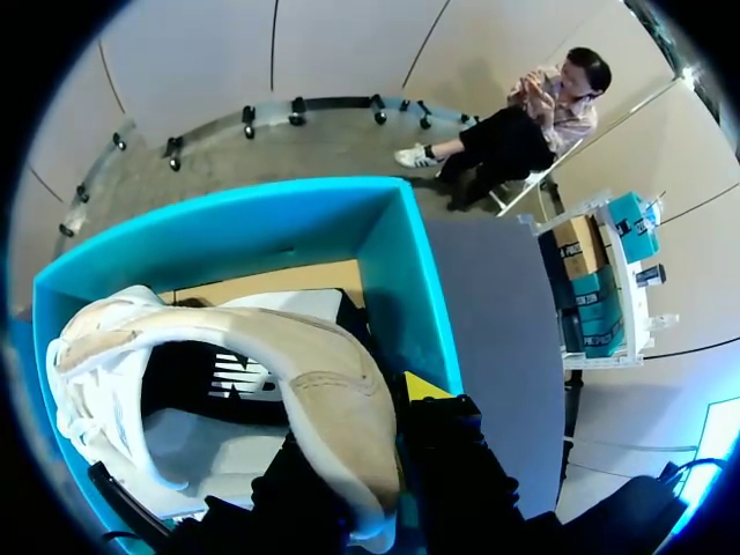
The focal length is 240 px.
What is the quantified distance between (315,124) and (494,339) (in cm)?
148.6

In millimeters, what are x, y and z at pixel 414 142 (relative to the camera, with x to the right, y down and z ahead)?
(179, -906, 1365)

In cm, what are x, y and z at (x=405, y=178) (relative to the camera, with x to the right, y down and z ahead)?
(10.4, -58.9, 126.5)

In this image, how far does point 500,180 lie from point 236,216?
1.17m

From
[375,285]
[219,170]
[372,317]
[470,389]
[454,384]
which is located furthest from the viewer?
[219,170]

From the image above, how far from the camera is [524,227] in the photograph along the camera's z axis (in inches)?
14.41

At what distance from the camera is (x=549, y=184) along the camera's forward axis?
168.4cm

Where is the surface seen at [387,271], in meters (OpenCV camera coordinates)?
(0.001, -0.009, 0.173)

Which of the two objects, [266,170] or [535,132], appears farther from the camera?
[266,170]

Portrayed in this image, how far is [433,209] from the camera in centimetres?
126.5

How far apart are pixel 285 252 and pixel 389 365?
13.3cm

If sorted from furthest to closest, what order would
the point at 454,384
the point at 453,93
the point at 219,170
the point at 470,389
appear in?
the point at 453,93 → the point at 219,170 → the point at 470,389 → the point at 454,384

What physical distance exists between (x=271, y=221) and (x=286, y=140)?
133.9cm

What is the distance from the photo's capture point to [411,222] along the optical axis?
0.13m

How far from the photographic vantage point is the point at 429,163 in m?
1.01

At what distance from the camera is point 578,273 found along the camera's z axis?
2.991 feet

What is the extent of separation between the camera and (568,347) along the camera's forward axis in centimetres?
104.0

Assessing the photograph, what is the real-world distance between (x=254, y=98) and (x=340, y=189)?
147.8 cm

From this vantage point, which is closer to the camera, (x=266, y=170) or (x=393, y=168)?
(x=266, y=170)

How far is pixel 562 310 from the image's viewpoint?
1.06 metres

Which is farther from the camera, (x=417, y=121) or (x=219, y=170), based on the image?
(x=417, y=121)

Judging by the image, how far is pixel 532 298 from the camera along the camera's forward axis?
0.33 m

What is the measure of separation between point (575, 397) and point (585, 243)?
1.17 metres
